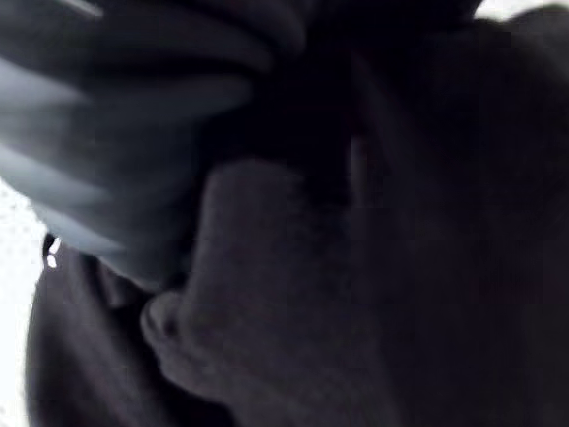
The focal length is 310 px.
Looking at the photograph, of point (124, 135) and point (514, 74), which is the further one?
point (514, 74)

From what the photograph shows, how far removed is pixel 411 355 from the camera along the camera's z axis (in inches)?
2.50

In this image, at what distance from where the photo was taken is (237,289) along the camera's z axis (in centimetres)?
6.6

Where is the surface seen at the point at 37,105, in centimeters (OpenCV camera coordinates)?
(-4.3, -1.9, 5.5)

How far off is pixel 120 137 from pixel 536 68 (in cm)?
9.7

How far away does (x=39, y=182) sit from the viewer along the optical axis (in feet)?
0.217

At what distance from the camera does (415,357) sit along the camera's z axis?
65 mm

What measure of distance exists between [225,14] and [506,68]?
0.068 metres

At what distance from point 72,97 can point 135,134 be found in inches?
0.44

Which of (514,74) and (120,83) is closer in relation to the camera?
(120,83)

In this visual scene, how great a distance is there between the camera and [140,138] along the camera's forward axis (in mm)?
62

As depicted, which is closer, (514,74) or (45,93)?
(45,93)

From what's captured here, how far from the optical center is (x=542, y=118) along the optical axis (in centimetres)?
7.4

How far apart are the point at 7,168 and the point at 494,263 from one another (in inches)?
4.27

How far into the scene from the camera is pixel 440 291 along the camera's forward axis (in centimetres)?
7.0

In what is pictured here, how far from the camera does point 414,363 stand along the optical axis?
6.5 cm

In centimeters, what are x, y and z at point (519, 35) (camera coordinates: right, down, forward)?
(7.1, -5.4, 10.3)

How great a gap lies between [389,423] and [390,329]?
0.076 ft

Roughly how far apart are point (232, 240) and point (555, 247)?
2.69 inches

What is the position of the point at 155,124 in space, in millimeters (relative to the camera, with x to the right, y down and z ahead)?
(-25, -17, 62)

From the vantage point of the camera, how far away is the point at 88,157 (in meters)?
0.062
